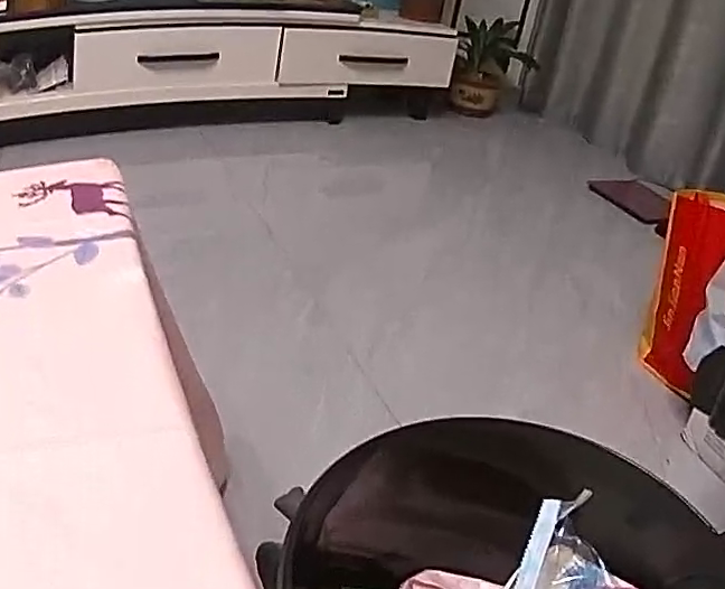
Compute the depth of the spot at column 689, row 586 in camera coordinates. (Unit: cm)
29.6cm
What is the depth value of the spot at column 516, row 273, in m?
1.421m
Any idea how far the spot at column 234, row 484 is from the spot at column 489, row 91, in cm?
199.1cm
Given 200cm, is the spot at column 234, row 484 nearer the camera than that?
yes
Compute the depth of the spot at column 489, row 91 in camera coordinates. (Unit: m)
2.440m
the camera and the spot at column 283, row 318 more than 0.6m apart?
yes
